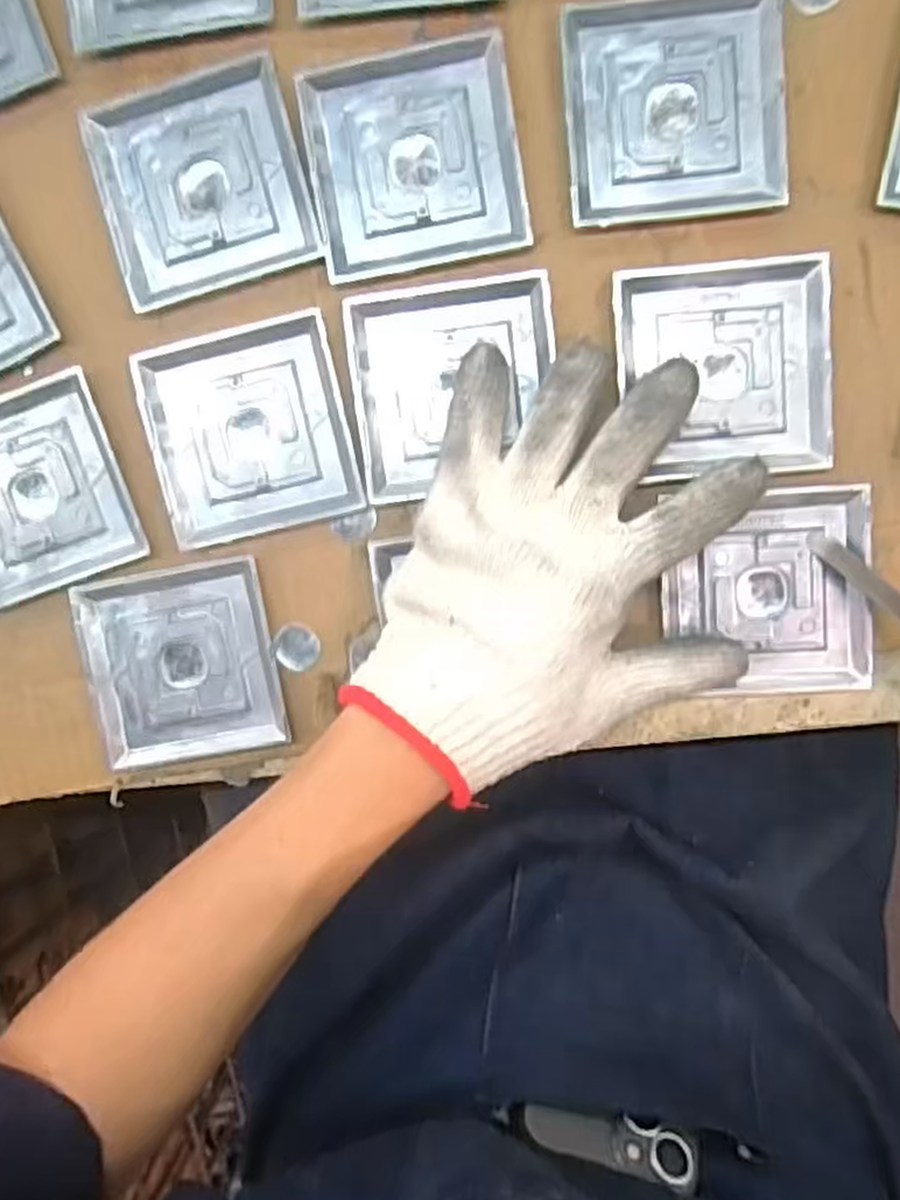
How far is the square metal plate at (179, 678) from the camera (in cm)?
39.1
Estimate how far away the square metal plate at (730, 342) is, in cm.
35.7
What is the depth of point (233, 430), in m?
0.37
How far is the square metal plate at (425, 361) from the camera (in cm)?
36.6
